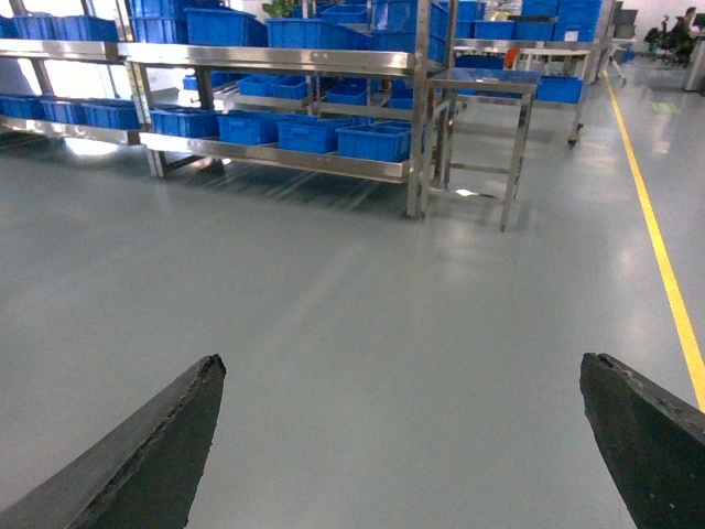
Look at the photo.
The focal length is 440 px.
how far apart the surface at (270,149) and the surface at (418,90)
91.3 centimeters
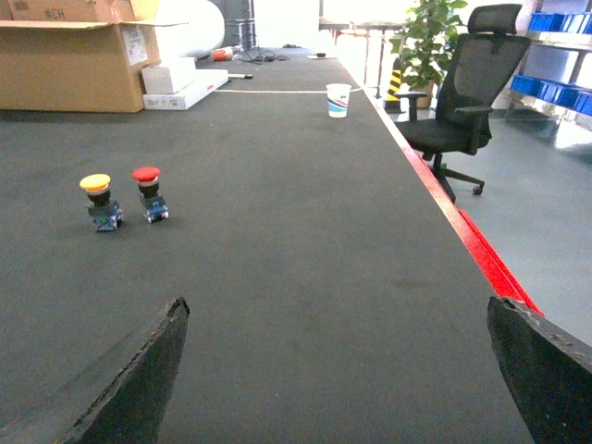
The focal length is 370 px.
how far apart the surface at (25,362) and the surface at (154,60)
115.4 centimeters
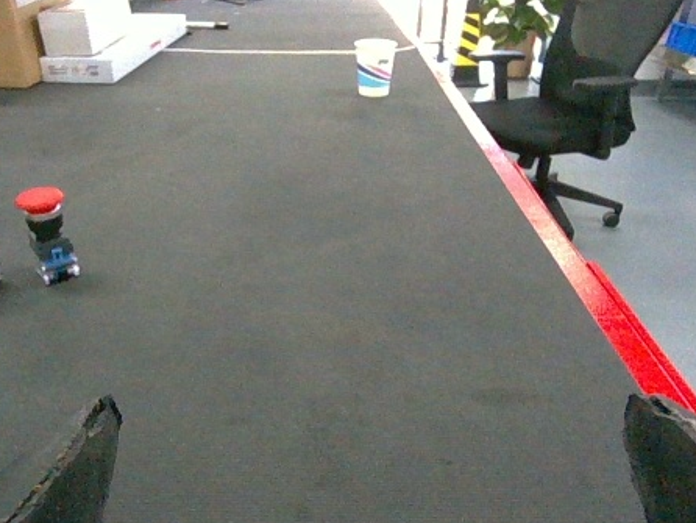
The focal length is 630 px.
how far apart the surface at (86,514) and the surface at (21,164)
82.9 centimeters
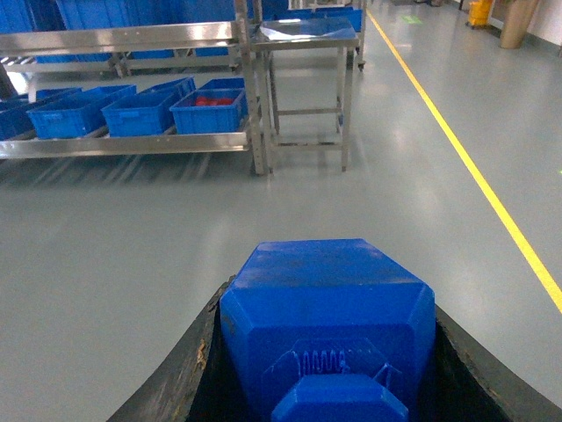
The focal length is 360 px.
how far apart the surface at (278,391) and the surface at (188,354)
1.8 centimeters
